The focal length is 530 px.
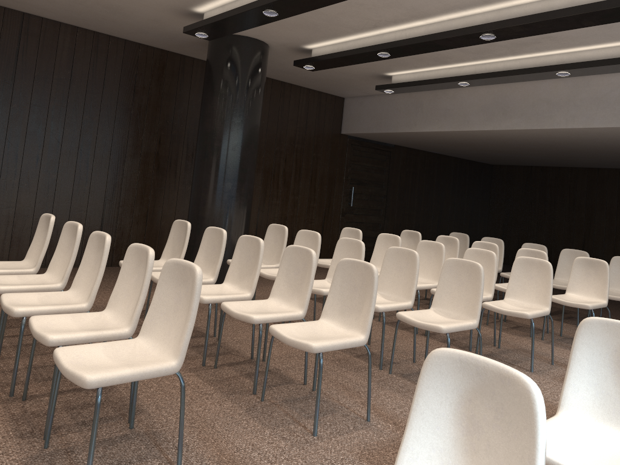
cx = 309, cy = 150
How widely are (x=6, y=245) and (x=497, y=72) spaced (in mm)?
6362

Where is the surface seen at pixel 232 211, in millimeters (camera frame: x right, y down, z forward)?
(-947, 742, 6511)

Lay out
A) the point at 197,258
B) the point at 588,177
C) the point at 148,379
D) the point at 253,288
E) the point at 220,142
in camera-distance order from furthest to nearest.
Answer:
the point at 588,177
the point at 220,142
the point at 197,258
the point at 253,288
the point at 148,379

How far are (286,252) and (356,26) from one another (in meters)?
2.88

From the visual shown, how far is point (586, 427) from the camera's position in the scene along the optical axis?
216 cm

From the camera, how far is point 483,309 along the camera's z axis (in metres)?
4.81

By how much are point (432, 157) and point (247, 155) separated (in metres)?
6.41

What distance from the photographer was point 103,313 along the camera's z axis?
3110mm

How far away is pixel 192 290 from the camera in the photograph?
2529mm

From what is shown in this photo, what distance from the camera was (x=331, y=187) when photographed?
9.98 m

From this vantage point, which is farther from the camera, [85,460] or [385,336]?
[385,336]

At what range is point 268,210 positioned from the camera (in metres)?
9.04

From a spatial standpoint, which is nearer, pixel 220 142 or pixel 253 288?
pixel 253 288

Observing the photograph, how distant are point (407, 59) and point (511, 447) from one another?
6002mm

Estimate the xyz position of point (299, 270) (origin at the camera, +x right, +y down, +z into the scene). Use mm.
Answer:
(-78, 880, 3899)

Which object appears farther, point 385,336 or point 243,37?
point 243,37

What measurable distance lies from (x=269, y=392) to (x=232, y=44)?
4.36m

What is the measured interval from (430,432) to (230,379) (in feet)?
7.64

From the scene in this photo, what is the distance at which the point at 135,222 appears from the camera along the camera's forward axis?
24.7 feet

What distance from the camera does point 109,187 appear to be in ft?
23.9

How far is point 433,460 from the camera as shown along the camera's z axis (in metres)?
1.50

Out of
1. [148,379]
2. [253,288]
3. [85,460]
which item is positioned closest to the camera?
[85,460]

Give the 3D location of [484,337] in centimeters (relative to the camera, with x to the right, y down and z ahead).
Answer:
(178, 192, 544)
